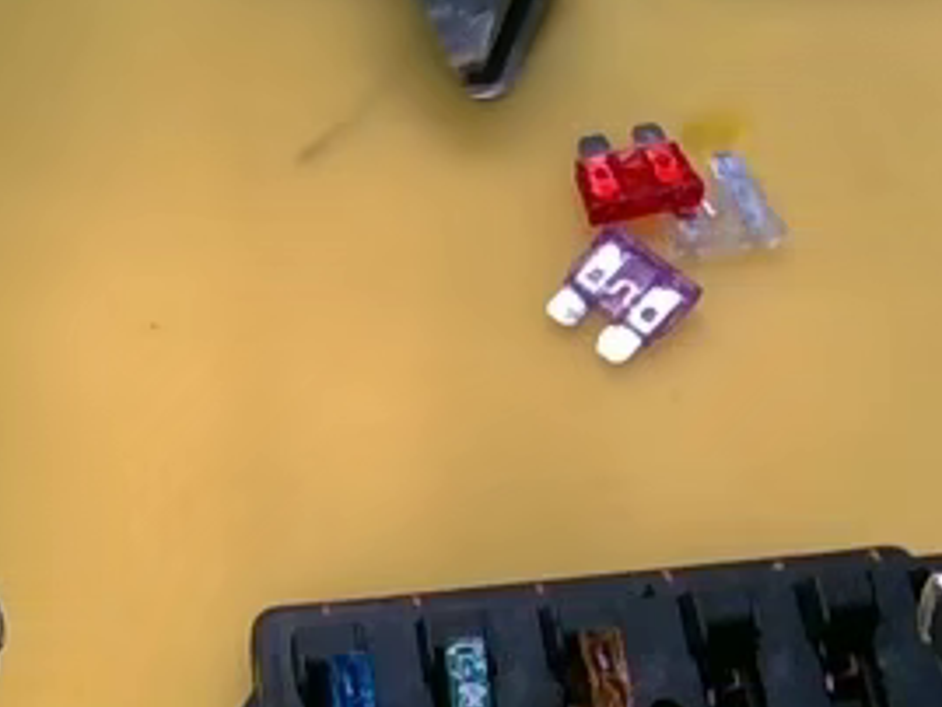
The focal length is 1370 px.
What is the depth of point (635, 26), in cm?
23.8
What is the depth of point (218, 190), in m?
0.220
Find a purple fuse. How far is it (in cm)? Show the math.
Position in the image: (621, 278)
Opposite edges: (574, 267), (662, 330)
Size in the image = √((662 - 574)² + (330 - 267)²) = 108 px
Real size ≈ 1.7 cm
Depth = focal length · real size / size in the image = 1370 · 1.7 / 108 = 21.6 cm
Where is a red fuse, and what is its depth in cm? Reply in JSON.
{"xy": [646, 180], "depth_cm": 21.9}
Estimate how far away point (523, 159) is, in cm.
22.6
